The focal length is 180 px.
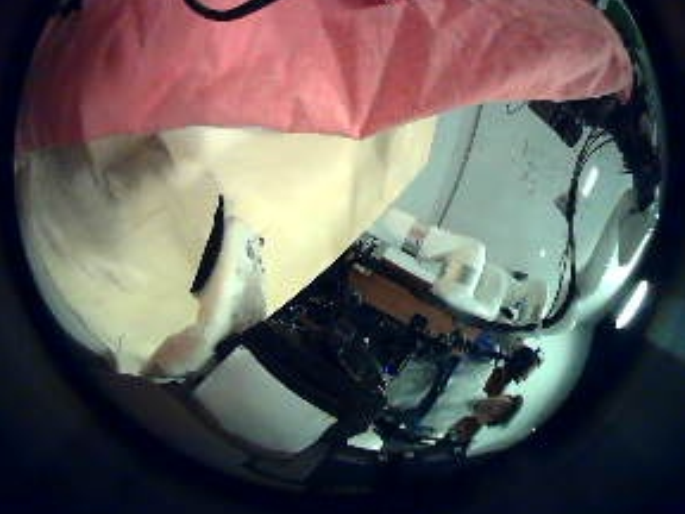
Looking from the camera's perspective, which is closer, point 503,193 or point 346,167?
point 346,167

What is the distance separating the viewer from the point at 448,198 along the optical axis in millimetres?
1102

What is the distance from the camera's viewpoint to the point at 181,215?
9.9 centimetres

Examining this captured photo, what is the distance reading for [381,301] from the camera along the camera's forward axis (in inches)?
68.39

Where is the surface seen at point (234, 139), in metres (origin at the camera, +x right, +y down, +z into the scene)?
(-0.075, -0.070, 0.090)

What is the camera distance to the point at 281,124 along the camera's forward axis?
3.77 inches

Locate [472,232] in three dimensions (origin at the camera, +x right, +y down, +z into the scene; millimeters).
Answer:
(944, -89, 1188)

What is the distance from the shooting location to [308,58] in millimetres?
67

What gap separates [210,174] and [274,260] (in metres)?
0.129

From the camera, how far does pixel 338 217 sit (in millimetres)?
271

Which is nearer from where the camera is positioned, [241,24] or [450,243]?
[241,24]

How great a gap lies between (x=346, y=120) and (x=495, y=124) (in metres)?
1.062

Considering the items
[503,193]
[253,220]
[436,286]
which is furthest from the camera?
[503,193]

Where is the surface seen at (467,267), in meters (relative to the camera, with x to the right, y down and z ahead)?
(0.265, 0.049, 0.368)

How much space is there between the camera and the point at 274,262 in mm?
217

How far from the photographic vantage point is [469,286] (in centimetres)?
35.8

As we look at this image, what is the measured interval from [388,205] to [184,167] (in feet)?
1.450

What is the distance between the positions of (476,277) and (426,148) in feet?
1.439

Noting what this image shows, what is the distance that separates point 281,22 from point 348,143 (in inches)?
5.99

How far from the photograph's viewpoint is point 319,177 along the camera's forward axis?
0.182m

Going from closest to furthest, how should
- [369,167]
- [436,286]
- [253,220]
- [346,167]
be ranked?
[253,220] < [346,167] < [369,167] < [436,286]

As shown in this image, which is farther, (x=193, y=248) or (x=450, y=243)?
(x=450, y=243)

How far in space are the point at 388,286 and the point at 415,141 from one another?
150.9cm
